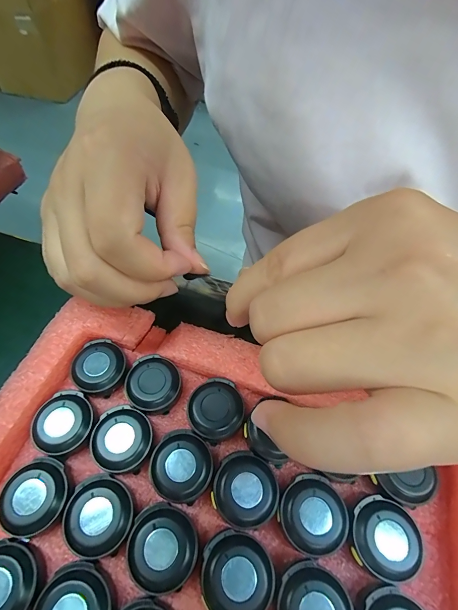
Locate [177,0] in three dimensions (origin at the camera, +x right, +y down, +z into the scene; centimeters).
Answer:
(-3.3, -19.6, 20.9)

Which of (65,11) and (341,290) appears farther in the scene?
(65,11)

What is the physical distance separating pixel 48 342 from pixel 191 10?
0.228 meters

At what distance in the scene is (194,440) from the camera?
0.157m

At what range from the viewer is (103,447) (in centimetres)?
15.1

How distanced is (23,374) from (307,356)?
149mm

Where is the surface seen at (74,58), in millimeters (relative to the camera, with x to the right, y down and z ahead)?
(-807, -1286, 1678)

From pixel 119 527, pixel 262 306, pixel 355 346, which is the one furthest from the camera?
pixel 119 527

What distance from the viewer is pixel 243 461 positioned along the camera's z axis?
0.496ft

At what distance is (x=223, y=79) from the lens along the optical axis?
0.654ft

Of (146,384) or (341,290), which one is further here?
(146,384)

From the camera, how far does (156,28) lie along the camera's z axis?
22.7 cm

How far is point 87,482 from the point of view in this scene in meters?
0.145

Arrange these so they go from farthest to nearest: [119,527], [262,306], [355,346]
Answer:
[119,527] → [262,306] → [355,346]

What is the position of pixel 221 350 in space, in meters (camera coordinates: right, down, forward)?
(-0.004, 0.025, 0.177)

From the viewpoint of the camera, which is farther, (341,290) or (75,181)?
(75,181)

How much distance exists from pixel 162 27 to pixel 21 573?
0.320 metres

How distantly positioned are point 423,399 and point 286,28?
0.177 m

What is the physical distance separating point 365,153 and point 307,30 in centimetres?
6.3

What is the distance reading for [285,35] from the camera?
0.159 m

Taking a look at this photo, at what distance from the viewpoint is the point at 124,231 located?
12.8cm

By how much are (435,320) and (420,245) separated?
21 mm

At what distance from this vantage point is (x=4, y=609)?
118 millimetres
